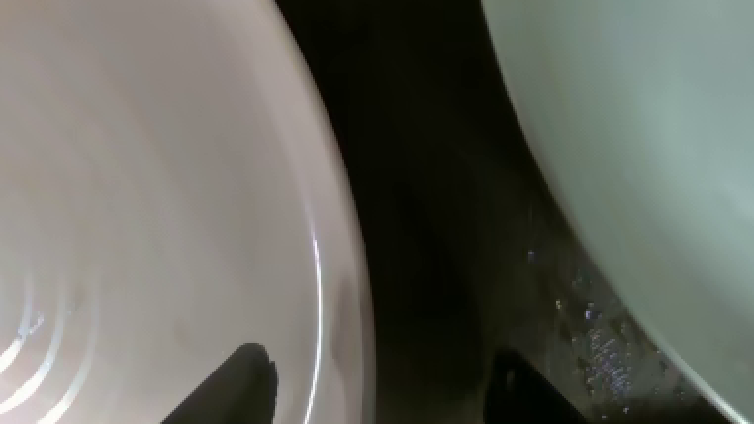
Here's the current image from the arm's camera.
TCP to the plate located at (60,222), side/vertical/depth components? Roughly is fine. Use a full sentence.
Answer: The TCP reaches the plate located at (60,222) after a tool-frame translation of 6 cm to the left, 1 cm up and 3 cm forward.
